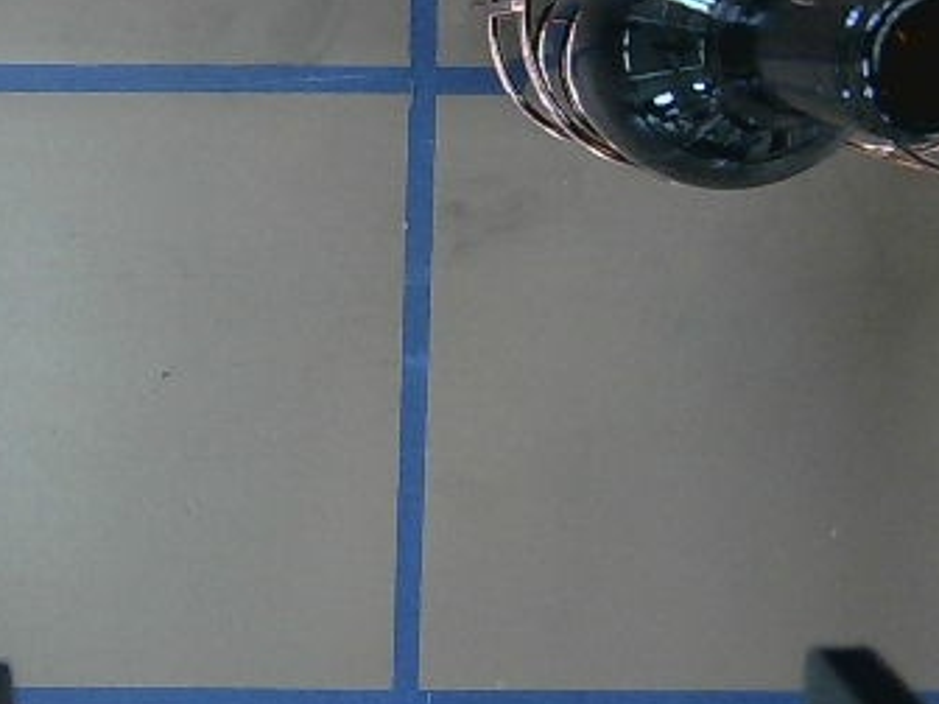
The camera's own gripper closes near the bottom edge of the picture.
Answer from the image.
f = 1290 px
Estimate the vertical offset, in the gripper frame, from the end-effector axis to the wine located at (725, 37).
It's 84 mm up in the gripper's frame.
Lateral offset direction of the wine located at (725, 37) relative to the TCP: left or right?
It's right for the wine located at (725, 37).
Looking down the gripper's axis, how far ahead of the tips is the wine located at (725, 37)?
Looks like 119 mm.
